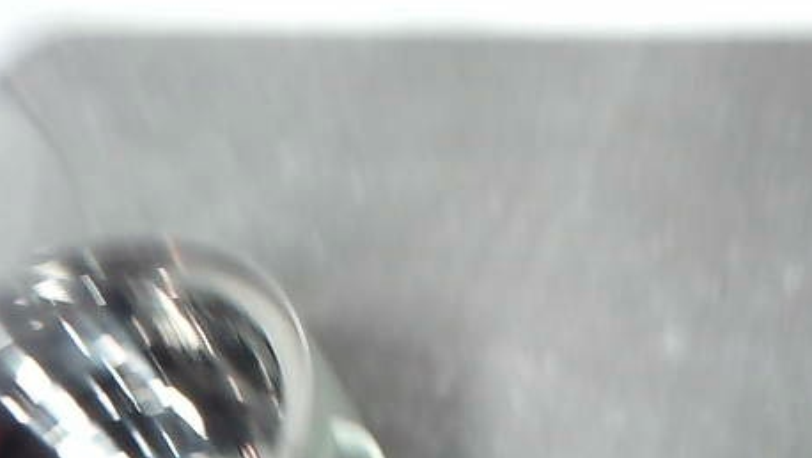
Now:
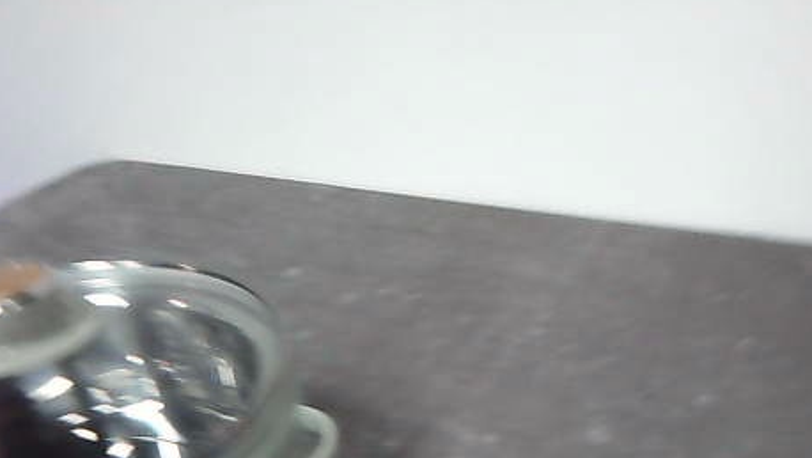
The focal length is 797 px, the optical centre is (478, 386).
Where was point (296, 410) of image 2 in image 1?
[337, 432]
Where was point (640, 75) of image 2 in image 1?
out of view
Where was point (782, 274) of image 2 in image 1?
out of view
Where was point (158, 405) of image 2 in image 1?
[177, 401]
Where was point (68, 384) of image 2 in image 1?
[71, 404]
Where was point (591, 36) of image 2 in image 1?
out of view
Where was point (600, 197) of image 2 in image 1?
[632, 5]
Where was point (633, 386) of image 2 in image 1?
[705, 271]
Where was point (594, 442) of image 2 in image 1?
[670, 355]
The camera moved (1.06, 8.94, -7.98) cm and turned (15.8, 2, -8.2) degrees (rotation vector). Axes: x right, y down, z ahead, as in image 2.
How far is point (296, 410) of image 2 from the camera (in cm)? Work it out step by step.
Same point in image 1: (337, 432)
Lens distortion: small
Without the rotation = (337, 432) rotated by (-15.8, -2, 8.2) degrees = (278, 638)
Parallax in y = 638 − 410 = 228 px
Pixels from centre = 638 − 386 = 252 px
Depth = (focal length × move down − pixels from centre × move ahead) ÷ parallax = (797 × 8.94 − 252 × (-7.98)) ÷ 228 = (7125.18 − (-2010.96)) ÷ 228 = 9136.14 ÷ 228 = 40.1 cm
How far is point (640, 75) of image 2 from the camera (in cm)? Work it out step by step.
Same point in image 1: out of view, so can't triangulate
Depth ≈ 74.4 cm
